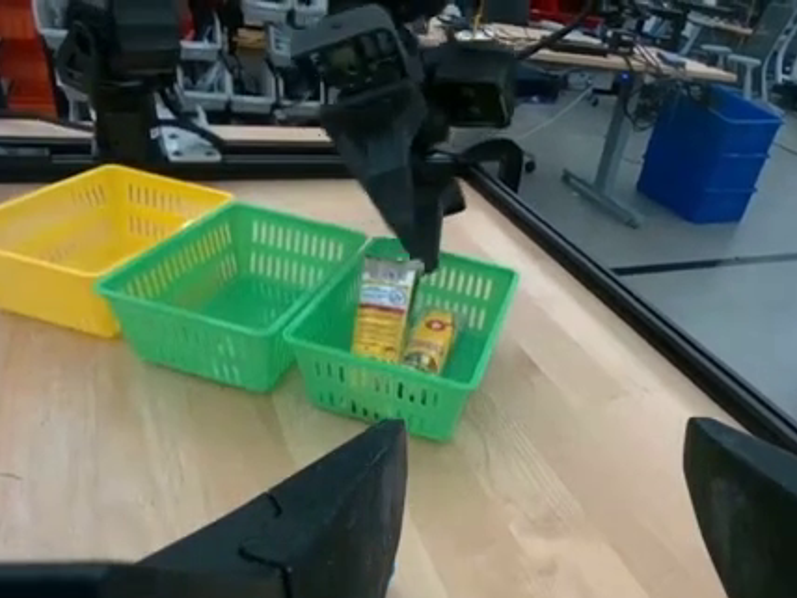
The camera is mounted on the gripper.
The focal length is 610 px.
Figure out the distance from the fingertips to the green-and-yellow compartment tray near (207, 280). Answer in a sentence. Distance is 40.1 cm.
